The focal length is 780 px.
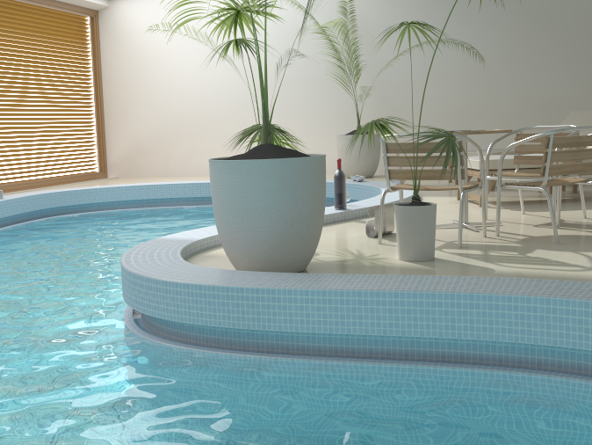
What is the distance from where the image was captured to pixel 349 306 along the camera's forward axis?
11.5 feet

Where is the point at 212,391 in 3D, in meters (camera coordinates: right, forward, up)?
(-0.34, 3.20, -0.69)

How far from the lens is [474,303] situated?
3362mm

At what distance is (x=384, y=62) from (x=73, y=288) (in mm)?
8129

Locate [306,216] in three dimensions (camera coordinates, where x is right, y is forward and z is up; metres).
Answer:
(0.06, 4.18, 0.03)

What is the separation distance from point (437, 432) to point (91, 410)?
4.30 ft

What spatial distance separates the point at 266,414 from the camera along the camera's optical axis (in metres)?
2.94

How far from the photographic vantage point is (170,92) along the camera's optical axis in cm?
1344

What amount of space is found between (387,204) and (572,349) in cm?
251

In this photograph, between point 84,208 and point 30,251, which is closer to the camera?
point 30,251

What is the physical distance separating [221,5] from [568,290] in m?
10.7

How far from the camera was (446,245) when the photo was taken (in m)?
5.12

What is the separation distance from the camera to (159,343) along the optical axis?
394 cm

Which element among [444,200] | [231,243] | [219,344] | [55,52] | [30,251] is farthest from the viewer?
[55,52]

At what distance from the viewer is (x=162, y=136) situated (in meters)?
13.6

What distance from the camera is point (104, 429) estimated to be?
282 centimetres

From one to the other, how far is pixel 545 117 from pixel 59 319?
30.0ft

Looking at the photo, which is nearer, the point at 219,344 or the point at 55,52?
the point at 219,344

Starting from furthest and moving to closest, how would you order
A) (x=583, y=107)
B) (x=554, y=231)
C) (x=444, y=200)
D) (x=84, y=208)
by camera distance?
(x=583, y=107)
(x=84, y=208)
(x=444, y=200)
(x=554, y=231)

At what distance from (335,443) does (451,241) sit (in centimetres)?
285

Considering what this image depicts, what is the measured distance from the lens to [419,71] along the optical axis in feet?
40.0

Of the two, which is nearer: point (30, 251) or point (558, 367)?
point (558, 367)

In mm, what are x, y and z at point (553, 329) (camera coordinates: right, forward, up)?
(1046, 3254, -433)
